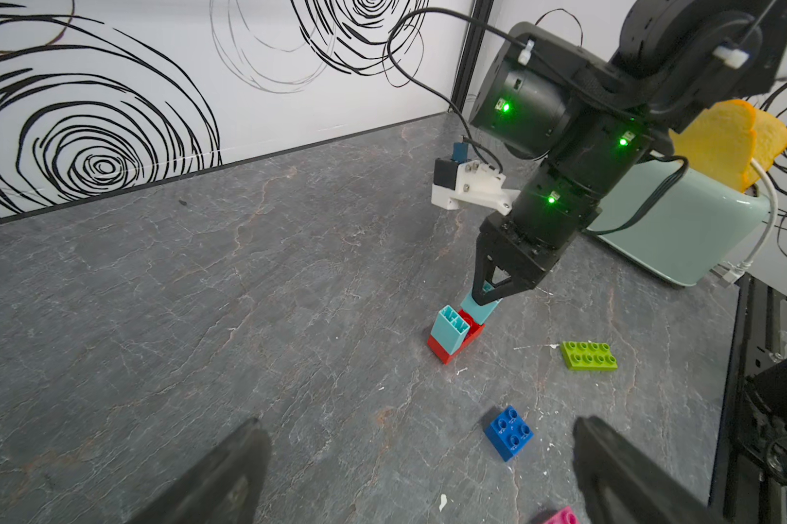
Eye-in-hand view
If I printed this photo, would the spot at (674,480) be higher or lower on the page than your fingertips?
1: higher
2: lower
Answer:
2
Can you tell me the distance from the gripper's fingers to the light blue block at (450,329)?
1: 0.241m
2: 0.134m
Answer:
1
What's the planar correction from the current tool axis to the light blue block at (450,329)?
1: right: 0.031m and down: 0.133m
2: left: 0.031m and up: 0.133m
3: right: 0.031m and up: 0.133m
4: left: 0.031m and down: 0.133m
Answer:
1
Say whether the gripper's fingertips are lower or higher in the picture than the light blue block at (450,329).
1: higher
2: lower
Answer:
2
